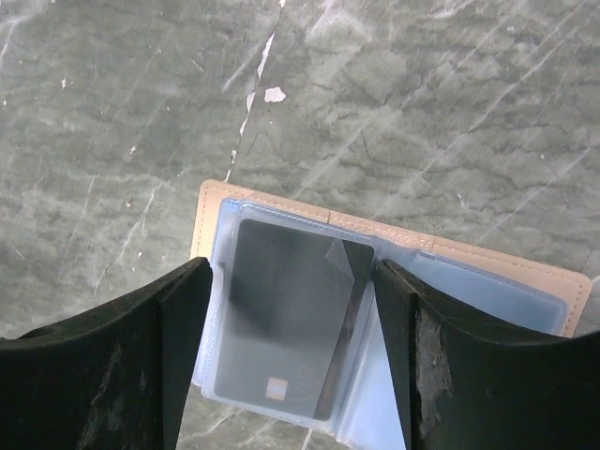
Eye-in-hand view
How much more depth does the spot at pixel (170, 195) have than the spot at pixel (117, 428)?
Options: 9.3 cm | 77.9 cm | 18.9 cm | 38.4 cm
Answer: 9.3 cm
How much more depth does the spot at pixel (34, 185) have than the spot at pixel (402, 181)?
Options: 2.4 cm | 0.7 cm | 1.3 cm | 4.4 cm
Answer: 4.4 cm
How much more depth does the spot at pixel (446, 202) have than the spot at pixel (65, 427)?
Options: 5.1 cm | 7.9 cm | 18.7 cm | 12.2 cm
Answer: 7.9 cm
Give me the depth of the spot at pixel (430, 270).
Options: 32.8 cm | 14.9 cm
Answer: 14.9 cm
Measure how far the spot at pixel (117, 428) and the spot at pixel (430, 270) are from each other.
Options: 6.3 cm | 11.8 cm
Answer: 11.8 cm
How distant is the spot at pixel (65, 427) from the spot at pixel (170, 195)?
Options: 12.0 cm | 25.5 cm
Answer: 12.0 cm
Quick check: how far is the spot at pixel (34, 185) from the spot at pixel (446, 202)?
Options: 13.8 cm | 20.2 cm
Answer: 20.2 cm
